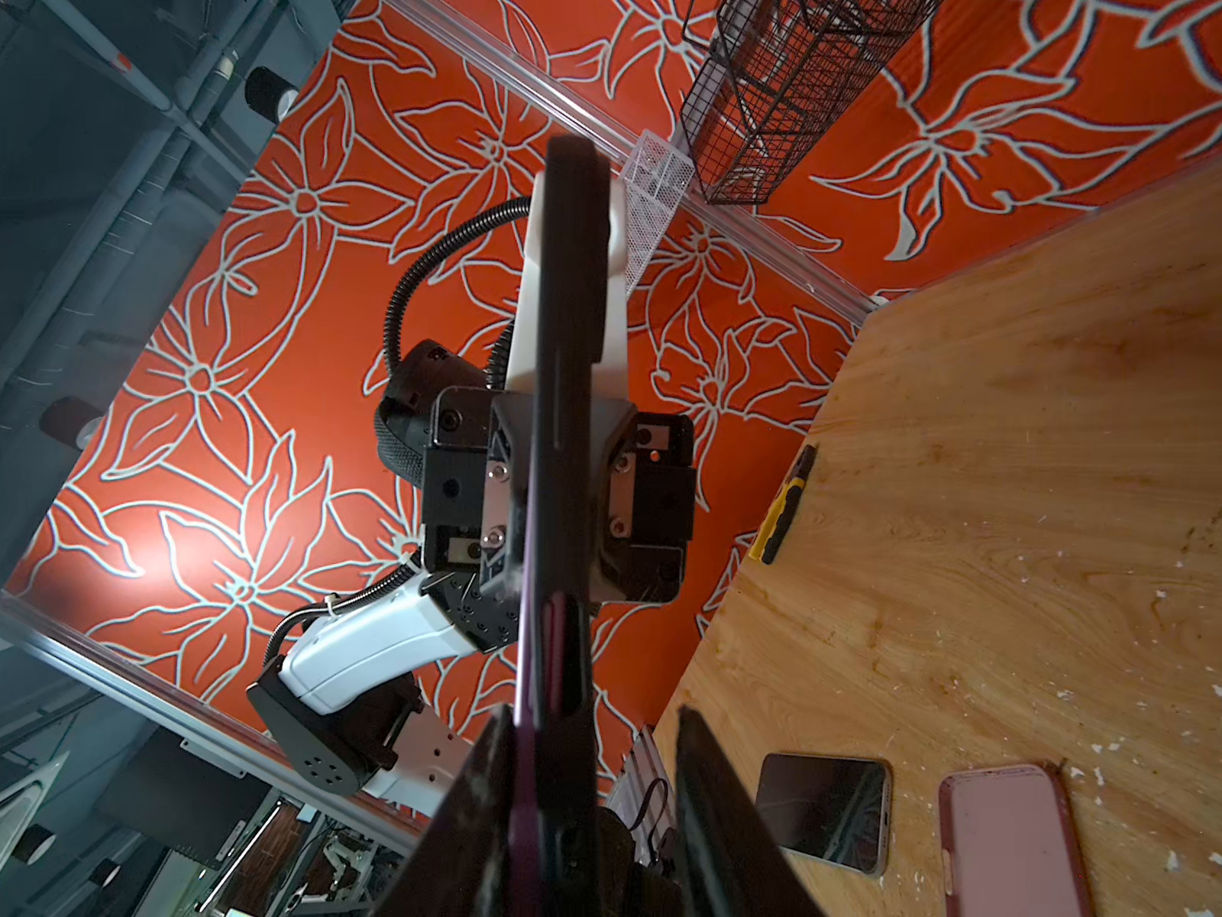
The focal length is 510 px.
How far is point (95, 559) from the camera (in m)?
0.741
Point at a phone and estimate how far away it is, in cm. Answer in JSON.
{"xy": [822, 800], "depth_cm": 42.7}
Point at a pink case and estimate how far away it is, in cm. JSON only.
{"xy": [1011, 851], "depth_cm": 29.5}
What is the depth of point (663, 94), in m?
0.701
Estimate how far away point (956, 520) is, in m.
0.455
